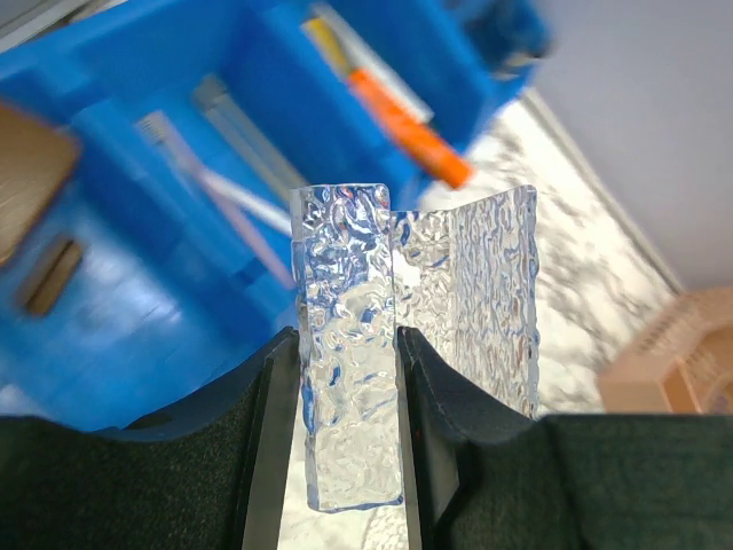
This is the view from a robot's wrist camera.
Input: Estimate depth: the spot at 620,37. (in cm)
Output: Around 55.4 cm
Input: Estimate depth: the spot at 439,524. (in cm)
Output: Around 6.7 cm
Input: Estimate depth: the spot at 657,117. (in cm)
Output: Around 60.8 cm
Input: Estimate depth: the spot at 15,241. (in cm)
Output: Around 16.0 cm
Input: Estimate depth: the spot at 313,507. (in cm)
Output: Around 13.7 cm
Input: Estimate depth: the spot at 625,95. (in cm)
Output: Around 60.7 cm
